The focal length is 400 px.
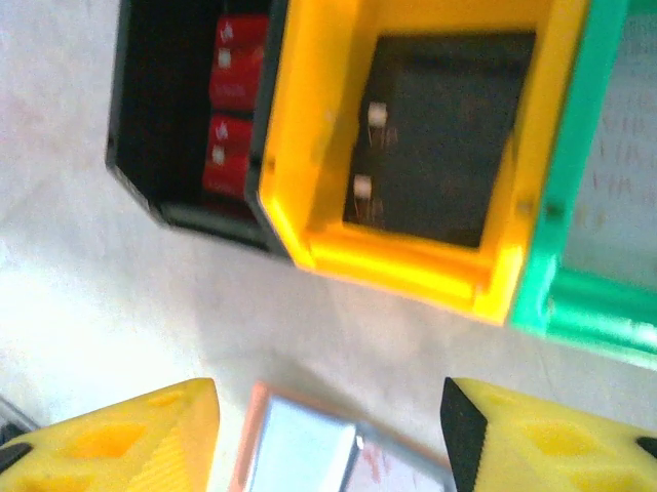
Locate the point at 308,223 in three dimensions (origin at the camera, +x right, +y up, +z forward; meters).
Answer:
(-0.009, 0.013, 0.227)

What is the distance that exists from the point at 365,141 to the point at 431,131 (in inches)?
1.56

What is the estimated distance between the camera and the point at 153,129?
0.869ft

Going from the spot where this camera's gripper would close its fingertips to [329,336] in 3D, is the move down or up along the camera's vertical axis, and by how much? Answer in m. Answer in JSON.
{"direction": "down", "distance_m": 0.026}

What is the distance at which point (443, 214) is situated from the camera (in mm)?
231

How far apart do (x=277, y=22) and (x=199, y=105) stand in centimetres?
12.5

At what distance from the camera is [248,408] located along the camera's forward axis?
31.3 cm

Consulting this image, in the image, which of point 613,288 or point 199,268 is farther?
point 199,268

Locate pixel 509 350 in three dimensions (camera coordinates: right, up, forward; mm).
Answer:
(105, -58, 226)

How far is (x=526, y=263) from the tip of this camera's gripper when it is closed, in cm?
10.0

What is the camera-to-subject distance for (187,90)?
281 mm

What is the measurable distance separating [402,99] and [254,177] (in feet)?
0.339

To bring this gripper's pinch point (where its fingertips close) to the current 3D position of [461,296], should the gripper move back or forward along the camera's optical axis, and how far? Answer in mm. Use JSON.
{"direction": "forward", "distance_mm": 105}

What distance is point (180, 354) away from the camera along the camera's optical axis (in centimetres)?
34.2

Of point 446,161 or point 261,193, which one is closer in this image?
point 261,193

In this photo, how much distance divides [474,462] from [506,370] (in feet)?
0.565

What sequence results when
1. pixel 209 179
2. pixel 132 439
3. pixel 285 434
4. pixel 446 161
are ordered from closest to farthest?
1. pixel 132 439
2. pixel 446 161
3. pixel 285 434
4. pixel 209 179

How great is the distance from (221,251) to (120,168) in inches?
3.76

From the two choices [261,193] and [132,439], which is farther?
[261,193]

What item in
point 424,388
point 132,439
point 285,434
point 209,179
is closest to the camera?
point 132,439

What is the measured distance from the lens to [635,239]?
18.9cm

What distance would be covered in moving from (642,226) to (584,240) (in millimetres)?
24

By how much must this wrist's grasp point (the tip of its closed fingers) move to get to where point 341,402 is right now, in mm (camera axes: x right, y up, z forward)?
(11, -71, 183)

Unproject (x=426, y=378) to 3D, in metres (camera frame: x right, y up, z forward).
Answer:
(0.063, -0.081, 0.248)

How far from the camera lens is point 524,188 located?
0.147 metres

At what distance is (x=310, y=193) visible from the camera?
0.729 feet

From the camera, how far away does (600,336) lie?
175 mm
